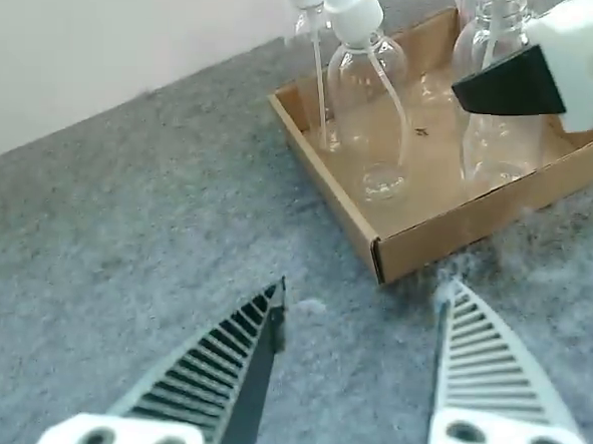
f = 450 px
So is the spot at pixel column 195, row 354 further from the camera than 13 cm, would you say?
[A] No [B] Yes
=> A
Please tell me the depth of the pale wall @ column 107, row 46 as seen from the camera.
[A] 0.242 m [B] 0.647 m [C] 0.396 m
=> C
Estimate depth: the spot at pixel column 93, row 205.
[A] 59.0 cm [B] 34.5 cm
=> B
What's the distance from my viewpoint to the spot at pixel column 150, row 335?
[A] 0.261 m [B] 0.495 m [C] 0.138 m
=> A
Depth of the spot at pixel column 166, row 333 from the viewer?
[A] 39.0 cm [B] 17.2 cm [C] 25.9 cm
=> C
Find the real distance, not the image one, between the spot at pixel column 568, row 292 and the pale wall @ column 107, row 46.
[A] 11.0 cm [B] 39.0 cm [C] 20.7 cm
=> B
